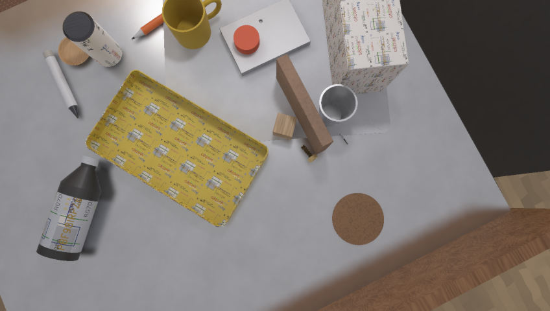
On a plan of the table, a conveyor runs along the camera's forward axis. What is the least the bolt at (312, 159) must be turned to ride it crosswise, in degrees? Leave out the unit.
50
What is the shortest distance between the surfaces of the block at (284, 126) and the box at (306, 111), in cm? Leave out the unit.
0.5
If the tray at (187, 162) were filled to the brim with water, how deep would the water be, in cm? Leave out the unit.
3.5
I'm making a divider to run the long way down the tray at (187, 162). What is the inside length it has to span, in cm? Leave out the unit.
29.7
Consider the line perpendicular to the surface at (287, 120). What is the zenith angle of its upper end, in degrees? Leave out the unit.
0
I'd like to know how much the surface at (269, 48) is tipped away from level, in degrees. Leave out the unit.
0
